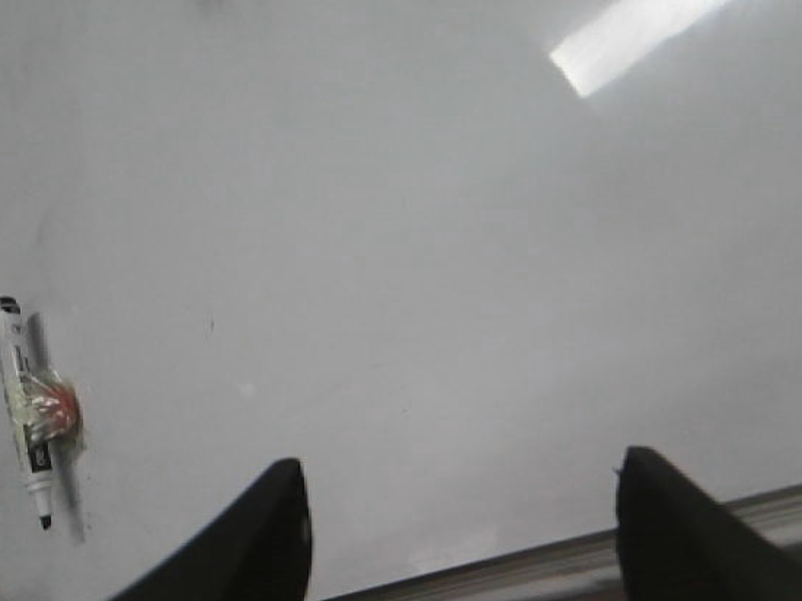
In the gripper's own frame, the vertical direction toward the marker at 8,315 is down.
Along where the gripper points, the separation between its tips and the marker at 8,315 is 32.6 centimeters.
